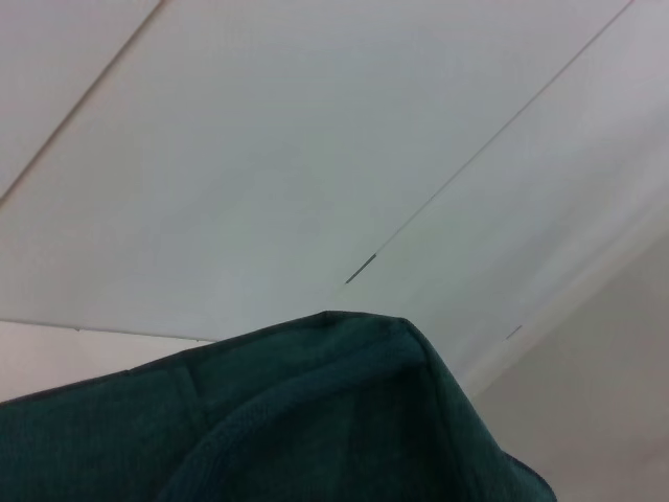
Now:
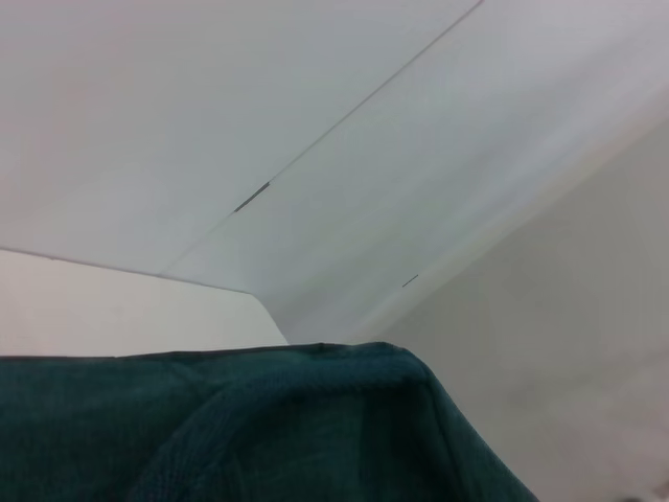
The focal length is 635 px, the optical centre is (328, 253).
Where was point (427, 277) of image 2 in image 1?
[528, 328]
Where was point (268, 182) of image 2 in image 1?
[374, 254]
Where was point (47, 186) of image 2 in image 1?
[197, 278]
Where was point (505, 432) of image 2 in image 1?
[628, 486]
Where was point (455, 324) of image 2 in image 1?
[563, 375]
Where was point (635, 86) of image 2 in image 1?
out of view
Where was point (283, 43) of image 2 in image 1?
[386, 136]
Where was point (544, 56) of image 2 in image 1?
[627, 110]
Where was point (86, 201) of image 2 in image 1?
[225, 287]
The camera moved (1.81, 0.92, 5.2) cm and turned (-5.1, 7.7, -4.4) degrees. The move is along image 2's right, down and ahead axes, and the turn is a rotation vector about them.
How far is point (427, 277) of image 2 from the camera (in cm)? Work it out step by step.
Same point in image 1: (528, 328)
Lens distortion: small
With the camera's turn undone = (528, 328) rotated by (5.1, -7.7, 4.4) degrees = (433, 281)
Parallax in x = 433 − 427 = 6 px, too small to triangulate
Depth by eye ≈ 144.0 cm
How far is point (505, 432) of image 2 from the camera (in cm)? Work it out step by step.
Same point in image 1: (628, 486)
Lens distortion: small
With the camera's turn undone = (628, 486) rotated by (5.1, -7.7, 4.4) degrees = (508, 431)
Parallax in x = 508 − 505 = 3 px, too small to triangulate
Depth by eye ≈ 160.5 cm
